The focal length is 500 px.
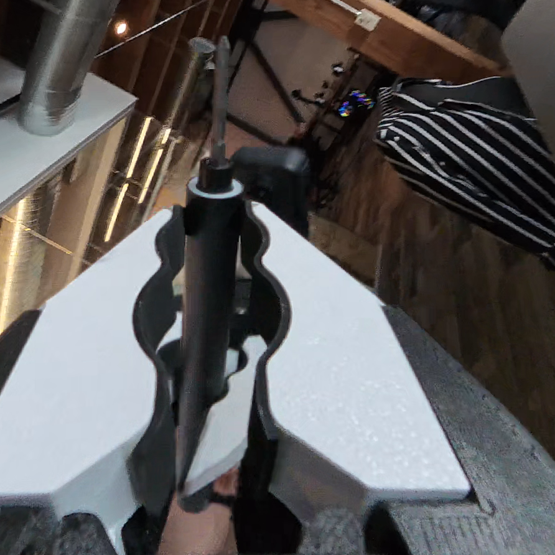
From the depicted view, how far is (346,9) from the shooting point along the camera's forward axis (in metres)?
3.18

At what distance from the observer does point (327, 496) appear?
0.07 metres

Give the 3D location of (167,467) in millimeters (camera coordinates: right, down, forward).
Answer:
(-18, 29, 77)

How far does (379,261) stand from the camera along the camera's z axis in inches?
169.11

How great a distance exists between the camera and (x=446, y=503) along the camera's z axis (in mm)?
68

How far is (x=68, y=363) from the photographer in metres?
0.08

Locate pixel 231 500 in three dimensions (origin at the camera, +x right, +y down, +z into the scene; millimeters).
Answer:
(-23, 98, 226)

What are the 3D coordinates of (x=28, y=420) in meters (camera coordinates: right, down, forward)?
(-0.037, 0.021, 0.070)

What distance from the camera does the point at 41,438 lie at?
0.07m

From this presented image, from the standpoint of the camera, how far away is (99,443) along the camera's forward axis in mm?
68

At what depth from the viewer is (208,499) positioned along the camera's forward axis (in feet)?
0.69

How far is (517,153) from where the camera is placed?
1301mm
